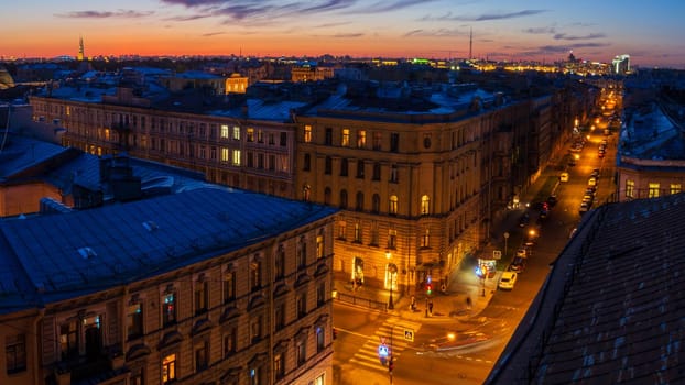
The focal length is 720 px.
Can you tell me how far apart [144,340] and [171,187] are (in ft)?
46.6

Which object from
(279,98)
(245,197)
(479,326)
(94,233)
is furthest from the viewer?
(279,98)

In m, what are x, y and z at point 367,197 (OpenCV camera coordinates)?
(2.12, 0.42, 61.75)

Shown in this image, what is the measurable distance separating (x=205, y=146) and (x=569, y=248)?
52984 mm

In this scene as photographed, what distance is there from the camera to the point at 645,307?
17703 mm

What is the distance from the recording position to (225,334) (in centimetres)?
3216

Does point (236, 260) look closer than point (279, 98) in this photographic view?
Yes

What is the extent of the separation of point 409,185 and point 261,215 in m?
25.9

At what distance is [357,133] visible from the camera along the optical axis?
203 ft

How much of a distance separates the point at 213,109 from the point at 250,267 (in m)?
48.2

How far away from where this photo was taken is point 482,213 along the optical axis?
248 feet

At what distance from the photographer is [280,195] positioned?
228ft

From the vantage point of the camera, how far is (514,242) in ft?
249

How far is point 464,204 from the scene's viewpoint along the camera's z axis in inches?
2618

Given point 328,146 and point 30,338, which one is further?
point 328,146

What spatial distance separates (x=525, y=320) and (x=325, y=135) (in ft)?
139

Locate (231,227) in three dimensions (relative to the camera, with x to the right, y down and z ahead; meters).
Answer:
(-5.08, 1.59, 33.16)

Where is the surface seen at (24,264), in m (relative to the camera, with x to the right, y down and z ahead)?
(-11.38, 2.58, 25.86)

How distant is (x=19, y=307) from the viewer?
23.7 meters

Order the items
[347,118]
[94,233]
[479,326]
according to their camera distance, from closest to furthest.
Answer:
[94,233]
[479,326]
[347,118]

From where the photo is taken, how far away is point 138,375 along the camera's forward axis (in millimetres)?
27984

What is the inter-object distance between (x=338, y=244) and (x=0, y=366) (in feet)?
135

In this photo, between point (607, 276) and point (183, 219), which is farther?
point (183, 219)
